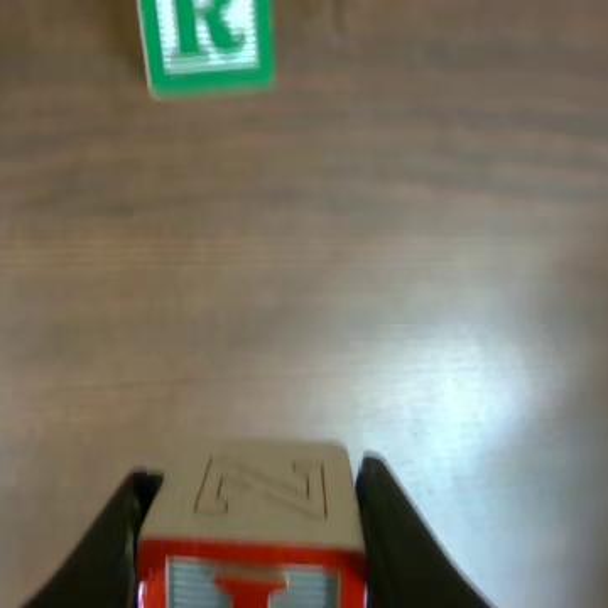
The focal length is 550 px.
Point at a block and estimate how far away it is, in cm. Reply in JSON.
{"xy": [250, 542], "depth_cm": 7.2}
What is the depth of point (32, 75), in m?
0.155
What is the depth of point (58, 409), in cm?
19.6
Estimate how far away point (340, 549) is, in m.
0.072
